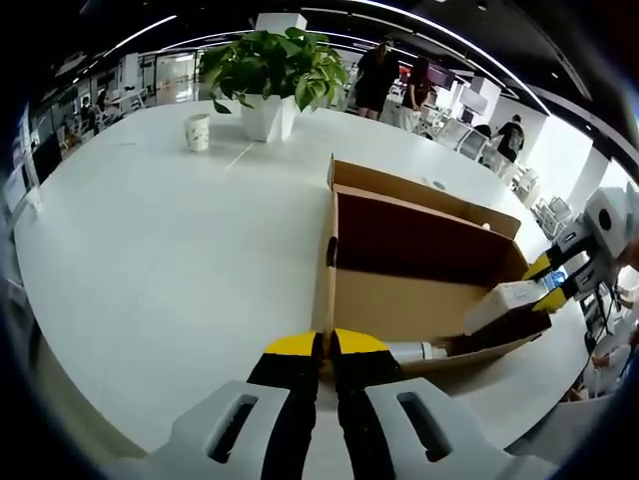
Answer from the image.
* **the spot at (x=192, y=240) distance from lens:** 24 centimetres
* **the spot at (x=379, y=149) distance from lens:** 59 centimetres
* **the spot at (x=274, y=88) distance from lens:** 36 centimetres
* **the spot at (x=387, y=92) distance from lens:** 222 centimetres
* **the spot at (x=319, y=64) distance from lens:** 37 centimetres
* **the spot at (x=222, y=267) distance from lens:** 23 centimetres
